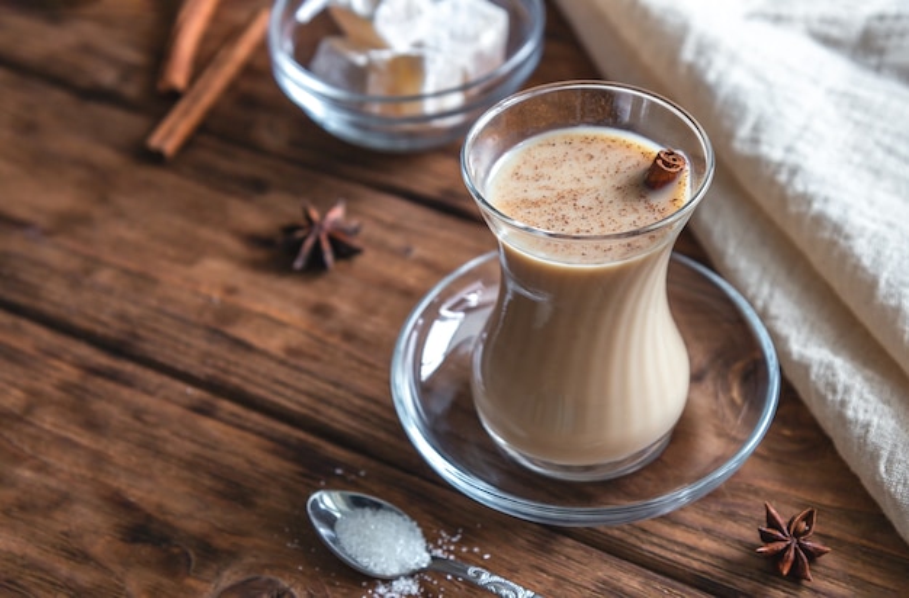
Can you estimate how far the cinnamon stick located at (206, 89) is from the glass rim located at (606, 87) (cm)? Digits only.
18.4
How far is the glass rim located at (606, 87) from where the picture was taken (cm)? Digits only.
41.4
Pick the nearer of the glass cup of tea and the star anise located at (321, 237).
glass cup of tea
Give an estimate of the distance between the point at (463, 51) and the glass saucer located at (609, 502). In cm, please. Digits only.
17.5
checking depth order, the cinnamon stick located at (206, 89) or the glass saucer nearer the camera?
glass saucer
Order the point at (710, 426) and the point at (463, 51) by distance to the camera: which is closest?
point at (710, 426)
